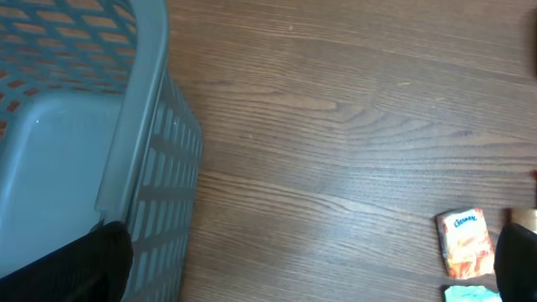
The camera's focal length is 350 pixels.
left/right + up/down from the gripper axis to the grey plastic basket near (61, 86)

0.295m to the left, 0.073m down

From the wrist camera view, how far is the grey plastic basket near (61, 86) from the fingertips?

~0.438m

